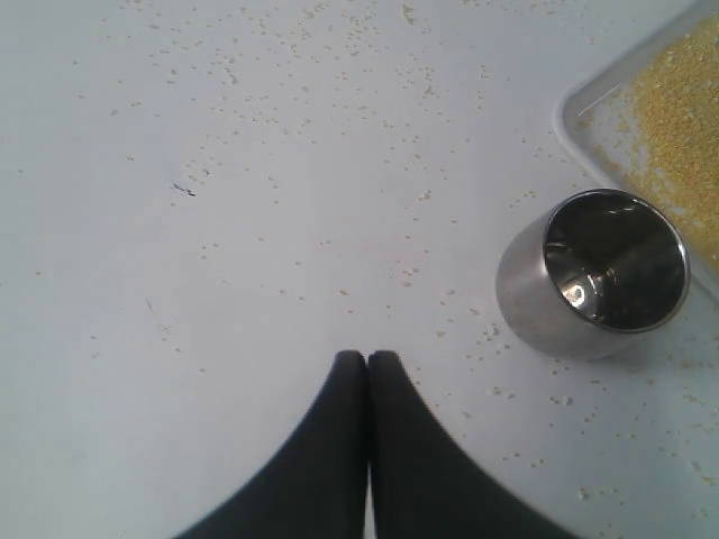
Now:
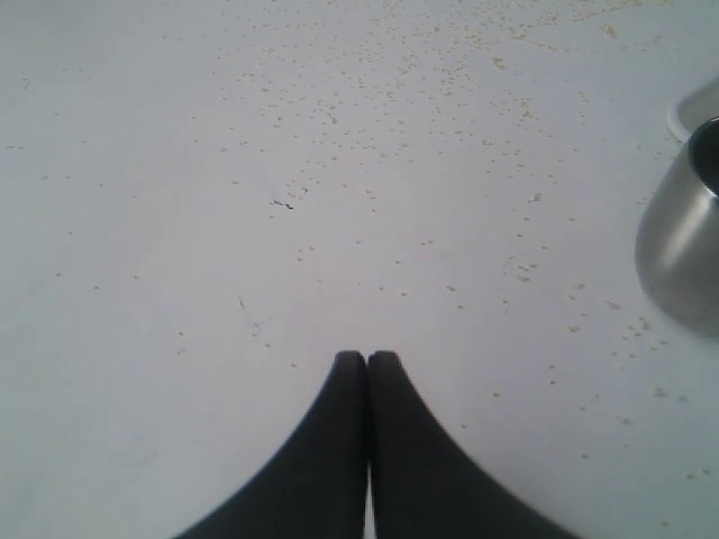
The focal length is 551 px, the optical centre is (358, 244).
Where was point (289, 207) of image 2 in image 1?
[190, 193]
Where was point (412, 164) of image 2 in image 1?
[315, 146]
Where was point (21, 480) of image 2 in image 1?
out of view
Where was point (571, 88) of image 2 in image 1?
[474, 58]
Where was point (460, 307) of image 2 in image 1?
[350, 312]
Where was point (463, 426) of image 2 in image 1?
hidden
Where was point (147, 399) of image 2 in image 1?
[68, 406]
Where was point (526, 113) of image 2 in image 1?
[428, 89]
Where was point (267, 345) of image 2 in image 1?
[177, 350]
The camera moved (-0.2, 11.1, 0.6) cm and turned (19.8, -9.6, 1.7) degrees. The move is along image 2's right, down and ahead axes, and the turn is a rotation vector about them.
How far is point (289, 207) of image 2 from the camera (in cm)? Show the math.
Same point in image 1: (190, 193)
Lens distortion: small
With the camera's turn undone = (190, 193) rotated by (-19.8, 9.6, -1.7) degrees = (286, 389)
Parallax in y = 389 − 207 = 182 px
Pixels from centre = 389 − 244 = 145 px
Depth = (focal length × move down − pixels from centre × move ahead) / parallax = (551 × 11.1 − 145 × 0.6) / 182 = (6116.1 − 87) / 182 = 6029.1 / 182 = 33.1 cm
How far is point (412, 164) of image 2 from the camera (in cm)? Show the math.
Same point in image 1: (315, 146)
Lens distortion: small
With the camera's turn undone = (315, 146) rotated by (-19.8, 9.6, -1.7) degrees = (408, 339)
Parallax in y = 339 − 164 = 175 px
Pixels from centre = 339 − 244 = 95 px
Depth = (focal length × move down − pixels from centre × move ahead) / parallax = (551 × 11.1 − 95 × 0.6) / 175 = (6116.1 − 57) / 175 = 6059.1 / 175 = 34.6 cm
